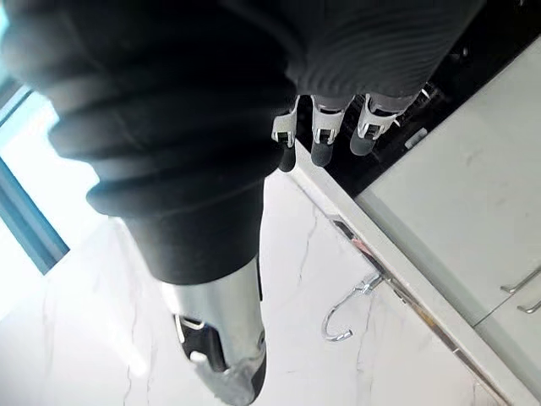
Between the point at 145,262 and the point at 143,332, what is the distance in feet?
3.20

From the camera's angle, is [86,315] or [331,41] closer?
[331,41]

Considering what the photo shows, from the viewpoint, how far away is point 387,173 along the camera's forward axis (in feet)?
1.95

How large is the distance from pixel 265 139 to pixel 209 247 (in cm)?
2.9

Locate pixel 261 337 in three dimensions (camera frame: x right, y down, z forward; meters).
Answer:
(-0.001, 0.038, 0.079)

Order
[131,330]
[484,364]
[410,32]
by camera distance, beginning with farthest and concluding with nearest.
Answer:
[131,330] > [484,364] > [410,32]

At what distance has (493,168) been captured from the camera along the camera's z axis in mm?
573

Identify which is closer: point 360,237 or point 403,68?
point 403,68

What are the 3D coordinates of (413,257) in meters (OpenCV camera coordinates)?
(0.344, 0.102, 0.591)

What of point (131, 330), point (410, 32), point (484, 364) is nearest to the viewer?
point (410, 32)

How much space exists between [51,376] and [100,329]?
264 millimetres

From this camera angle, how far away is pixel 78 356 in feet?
2.95

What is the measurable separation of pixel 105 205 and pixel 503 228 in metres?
0.77

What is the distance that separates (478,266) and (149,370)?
1.01 m

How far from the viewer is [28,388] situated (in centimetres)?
91.3

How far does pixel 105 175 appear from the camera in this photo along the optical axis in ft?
0.17

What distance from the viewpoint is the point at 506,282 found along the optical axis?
22.28 inches

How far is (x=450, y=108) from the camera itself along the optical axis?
0.58 meters

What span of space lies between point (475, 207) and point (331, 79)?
2.208 feet

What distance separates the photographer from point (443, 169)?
0.58m

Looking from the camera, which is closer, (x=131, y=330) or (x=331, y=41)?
(x=331, y=41)

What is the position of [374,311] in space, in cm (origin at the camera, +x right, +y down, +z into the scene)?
(38.1, 34.0, 88.7)

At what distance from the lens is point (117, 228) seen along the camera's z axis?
901 millimetres
